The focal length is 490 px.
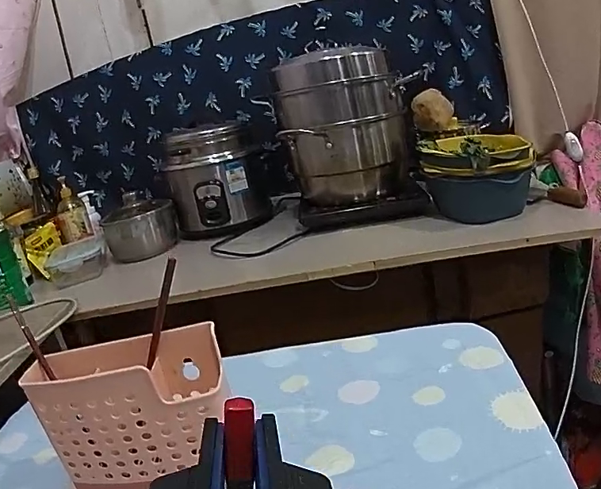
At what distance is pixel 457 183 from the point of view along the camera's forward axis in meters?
0.900

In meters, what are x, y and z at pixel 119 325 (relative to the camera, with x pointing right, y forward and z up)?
(-0.377, 0.967, -0.165)

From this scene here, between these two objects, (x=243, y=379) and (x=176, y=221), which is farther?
(x=176, y=221)

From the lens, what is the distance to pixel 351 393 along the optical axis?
52.6 centimetres

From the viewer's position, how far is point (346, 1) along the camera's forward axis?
122.9 cm

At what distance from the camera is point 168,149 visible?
112.5cm

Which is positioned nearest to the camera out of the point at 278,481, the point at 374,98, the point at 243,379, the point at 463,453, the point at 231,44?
the point at 278,481

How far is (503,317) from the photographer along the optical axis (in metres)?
0.976

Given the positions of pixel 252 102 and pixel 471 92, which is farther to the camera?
pixel 252 102

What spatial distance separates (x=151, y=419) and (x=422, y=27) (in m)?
1.225

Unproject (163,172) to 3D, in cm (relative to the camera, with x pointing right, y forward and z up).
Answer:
(-32.6, 115.4, 17.9)

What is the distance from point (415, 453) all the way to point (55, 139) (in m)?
1.399

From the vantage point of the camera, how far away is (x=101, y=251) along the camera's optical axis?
3.465ft

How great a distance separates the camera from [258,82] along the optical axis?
4.276ft

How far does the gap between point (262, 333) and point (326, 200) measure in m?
0.314

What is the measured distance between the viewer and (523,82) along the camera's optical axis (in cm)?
112.9

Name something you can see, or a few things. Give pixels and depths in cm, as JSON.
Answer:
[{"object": "rice cooker", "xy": [215, 183], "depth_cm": 111.2}]

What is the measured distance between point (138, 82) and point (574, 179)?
1186 millimetres
